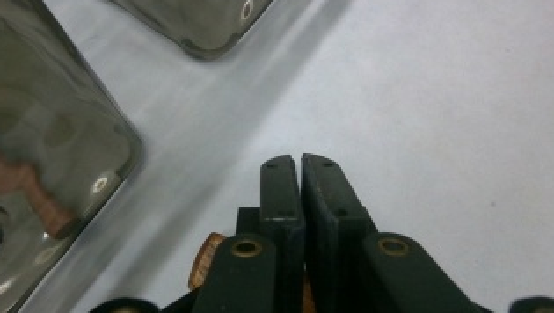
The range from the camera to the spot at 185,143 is 11.7 cm.
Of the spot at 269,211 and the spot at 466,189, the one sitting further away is the spot at 466,189.
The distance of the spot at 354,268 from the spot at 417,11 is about 10.3 cm.
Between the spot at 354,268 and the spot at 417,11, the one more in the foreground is the spot at 354,268.
